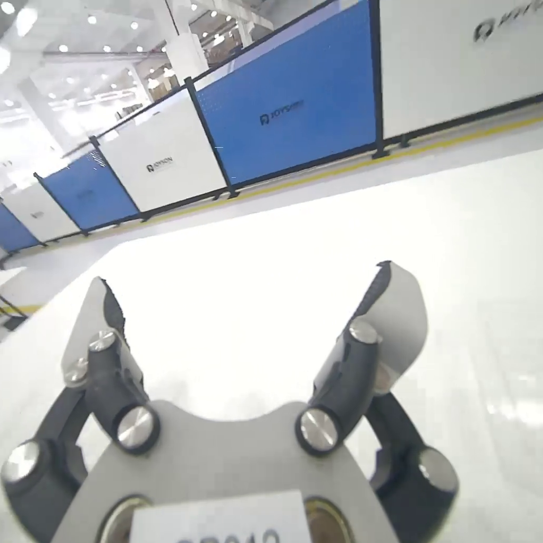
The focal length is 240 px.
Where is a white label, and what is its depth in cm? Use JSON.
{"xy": [267, 525], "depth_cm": 4.4}
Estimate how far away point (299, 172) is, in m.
1.960
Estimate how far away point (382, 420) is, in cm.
7.5
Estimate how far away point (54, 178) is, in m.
2.440
